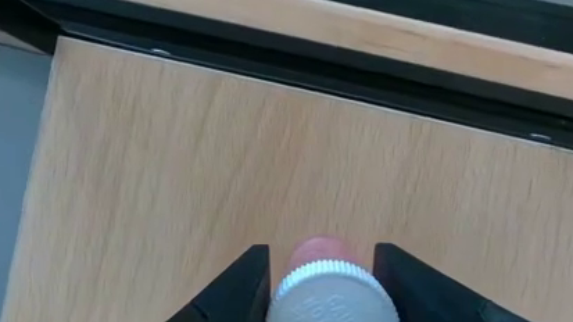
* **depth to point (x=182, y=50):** 6 inches
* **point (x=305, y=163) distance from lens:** 6 inches
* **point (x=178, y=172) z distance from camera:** 6 inches
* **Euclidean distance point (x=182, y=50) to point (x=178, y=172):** 2 inches
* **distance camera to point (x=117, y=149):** 6 inches
